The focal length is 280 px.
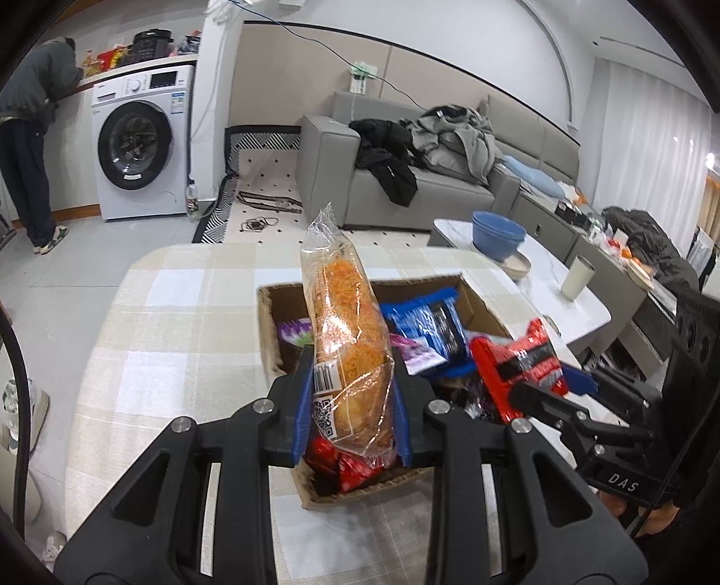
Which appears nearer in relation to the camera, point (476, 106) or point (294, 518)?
point (294, 518)

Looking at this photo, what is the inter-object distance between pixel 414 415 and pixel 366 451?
0.033 metres

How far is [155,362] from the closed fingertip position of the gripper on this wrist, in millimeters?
283

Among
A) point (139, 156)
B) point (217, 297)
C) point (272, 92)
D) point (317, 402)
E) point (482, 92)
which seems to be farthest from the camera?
point (482, 92)

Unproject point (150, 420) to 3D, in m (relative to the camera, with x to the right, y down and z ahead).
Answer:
(-0.213, 0.144, 0.209)

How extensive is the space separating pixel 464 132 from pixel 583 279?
1625 millimetres

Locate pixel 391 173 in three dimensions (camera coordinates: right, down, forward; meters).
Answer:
(0.236, -0.676, 1.589)

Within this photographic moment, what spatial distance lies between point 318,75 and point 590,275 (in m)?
2.278

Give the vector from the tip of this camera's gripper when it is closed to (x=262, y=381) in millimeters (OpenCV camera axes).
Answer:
(-103, 77, 162)

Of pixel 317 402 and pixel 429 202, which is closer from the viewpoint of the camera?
pixel 317 402

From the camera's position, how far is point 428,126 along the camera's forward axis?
2.042 m

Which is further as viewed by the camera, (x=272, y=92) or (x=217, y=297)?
(x=272, y=92)

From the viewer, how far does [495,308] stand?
20.64 inches

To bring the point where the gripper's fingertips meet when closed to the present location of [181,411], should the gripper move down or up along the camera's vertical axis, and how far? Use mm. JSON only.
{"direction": "down", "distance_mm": 101}

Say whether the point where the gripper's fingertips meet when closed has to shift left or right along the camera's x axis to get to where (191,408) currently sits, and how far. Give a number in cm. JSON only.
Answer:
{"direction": "left", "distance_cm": 17.2}

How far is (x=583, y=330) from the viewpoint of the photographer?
731 mm

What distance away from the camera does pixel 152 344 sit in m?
0.284

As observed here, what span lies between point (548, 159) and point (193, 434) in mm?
4312

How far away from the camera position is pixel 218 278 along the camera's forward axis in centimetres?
41.3

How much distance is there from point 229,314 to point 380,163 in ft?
4.808

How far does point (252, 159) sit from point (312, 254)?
2.372 meters

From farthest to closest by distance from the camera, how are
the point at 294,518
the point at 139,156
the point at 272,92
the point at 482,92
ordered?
the point at 482,92, the point at 272,92, the point at 139,156, the point at 294,518

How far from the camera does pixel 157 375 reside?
25.3 cm

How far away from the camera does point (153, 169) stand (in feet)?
4.331

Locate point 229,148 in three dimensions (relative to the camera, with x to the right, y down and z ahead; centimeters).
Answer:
(-103.8, -114.5, 198.5)

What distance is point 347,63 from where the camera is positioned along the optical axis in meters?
1.773

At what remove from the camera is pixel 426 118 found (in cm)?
204.4
